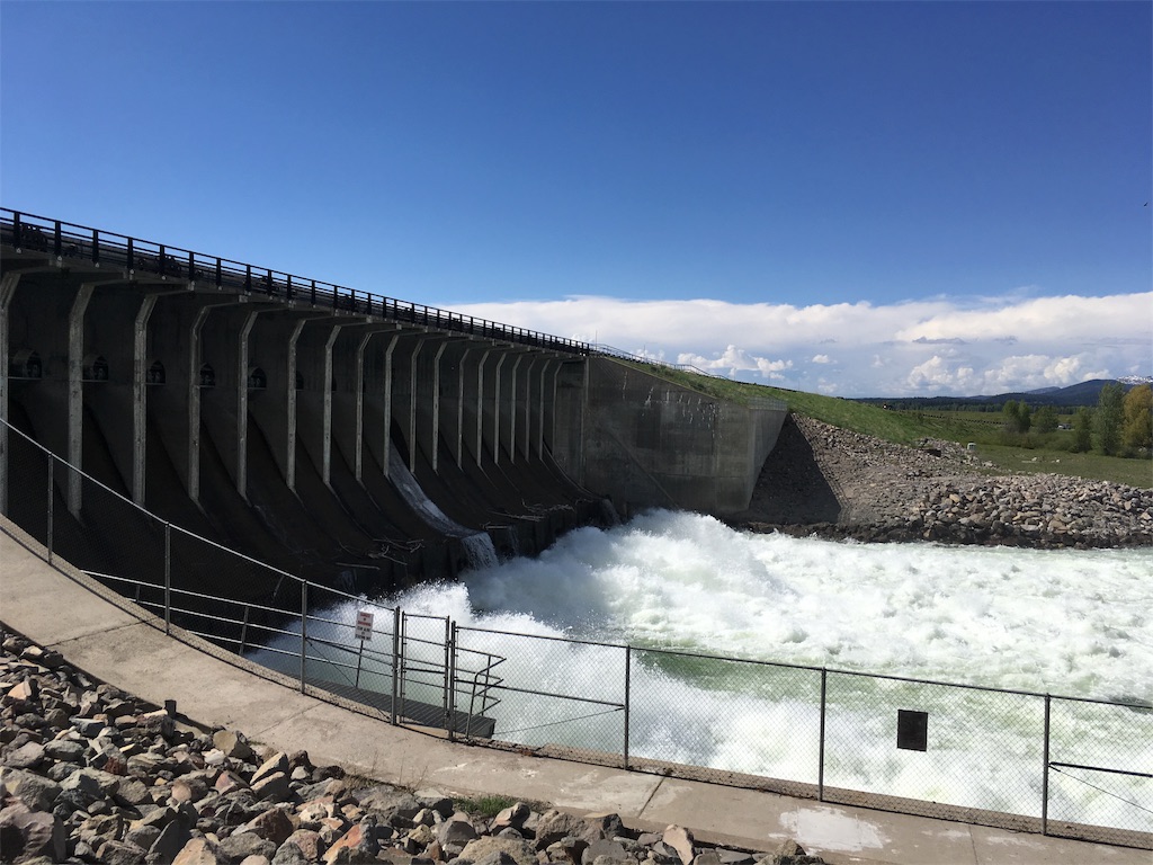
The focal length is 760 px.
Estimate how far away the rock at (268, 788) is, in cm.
739.5
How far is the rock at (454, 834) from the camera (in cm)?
691.4
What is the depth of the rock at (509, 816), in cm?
740.2
